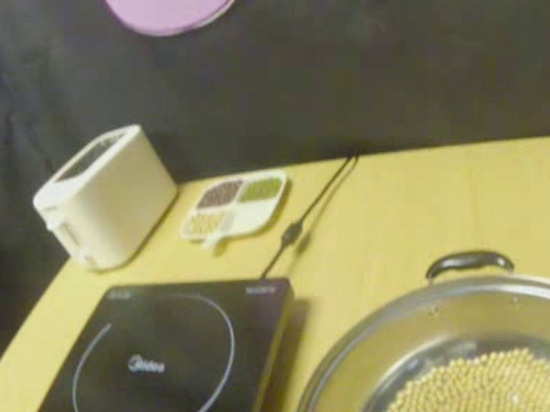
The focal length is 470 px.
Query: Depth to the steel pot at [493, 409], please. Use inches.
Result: 12.0 inches or so.
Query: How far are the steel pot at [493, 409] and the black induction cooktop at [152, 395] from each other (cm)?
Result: Somewhere around 30.1 centimetres.
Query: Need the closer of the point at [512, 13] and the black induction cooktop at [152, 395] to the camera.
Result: The closer one is the black induction cooktop at [152, 395].
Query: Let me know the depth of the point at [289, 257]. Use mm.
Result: Estimated at 577 millimetres.
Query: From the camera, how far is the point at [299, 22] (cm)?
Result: The point at [299, 22] sits about 59.6 centimetres away.
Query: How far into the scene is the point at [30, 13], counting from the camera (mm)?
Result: Around 616 millimetres.
